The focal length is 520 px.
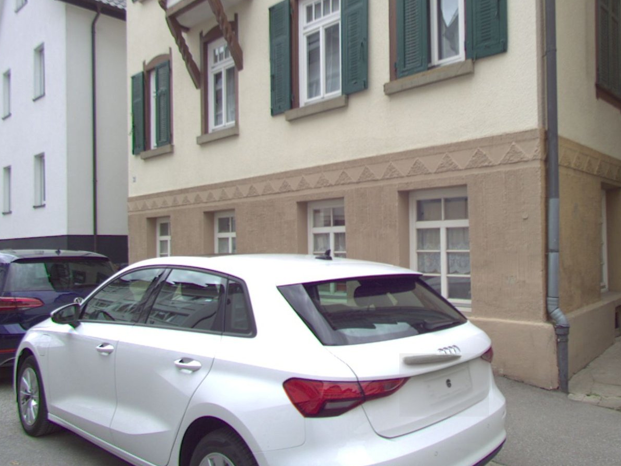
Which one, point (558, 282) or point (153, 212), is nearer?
point (558, 282)

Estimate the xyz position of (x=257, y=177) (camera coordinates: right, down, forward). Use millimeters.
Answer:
(-824, -853, 8235)

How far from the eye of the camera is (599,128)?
6.29m

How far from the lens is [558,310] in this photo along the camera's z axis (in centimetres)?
489

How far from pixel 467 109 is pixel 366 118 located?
1478 mm

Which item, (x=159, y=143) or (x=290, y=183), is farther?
(x=159, y=143)

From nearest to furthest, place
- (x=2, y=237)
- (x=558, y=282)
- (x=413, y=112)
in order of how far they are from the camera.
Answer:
(x=558, y=282) < (x=413, y=112) < (x=2, y=237)

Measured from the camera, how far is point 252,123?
8383 millimetres

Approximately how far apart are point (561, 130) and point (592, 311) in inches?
85.0

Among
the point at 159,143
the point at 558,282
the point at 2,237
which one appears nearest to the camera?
the point at 558,282

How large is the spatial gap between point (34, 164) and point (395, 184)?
12.9m

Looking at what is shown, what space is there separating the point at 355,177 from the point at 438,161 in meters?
1.27

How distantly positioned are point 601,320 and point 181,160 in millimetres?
7474

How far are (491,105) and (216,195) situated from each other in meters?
5.17

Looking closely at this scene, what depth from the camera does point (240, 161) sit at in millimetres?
8595

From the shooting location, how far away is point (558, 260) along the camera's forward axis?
16.1 feet

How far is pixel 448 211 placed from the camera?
613 cm

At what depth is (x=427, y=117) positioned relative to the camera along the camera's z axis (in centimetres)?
597

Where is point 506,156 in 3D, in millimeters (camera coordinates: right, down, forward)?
(2028, -770, 5219)

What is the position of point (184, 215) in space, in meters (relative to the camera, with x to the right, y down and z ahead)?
(-2.32, -0.32, 9.82)

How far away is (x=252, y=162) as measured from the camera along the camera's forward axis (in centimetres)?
835

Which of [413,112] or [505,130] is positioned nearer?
[505,130]

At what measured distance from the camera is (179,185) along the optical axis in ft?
32.8
